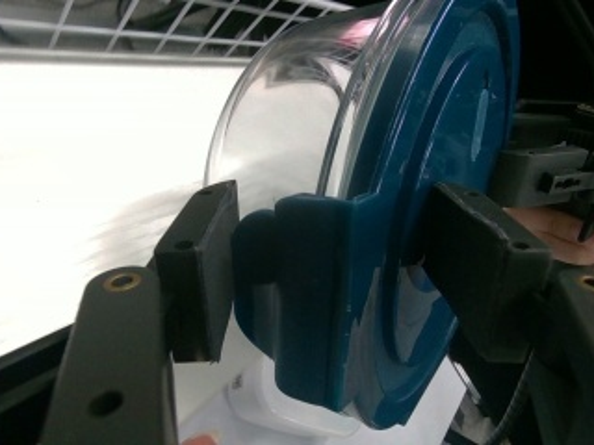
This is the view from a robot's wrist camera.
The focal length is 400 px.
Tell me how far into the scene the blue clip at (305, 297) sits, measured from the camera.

Its depth is about 9.5cm.

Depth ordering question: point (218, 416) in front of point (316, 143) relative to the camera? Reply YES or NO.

NO

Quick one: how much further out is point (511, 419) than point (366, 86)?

Estimated 37.7cm.

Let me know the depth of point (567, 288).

Around 7.0cm.

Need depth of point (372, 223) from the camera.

Approximately 9.2cm.

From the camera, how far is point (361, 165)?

9.2cm from the camera.

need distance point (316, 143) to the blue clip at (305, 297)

They're about 4.1cm apart.

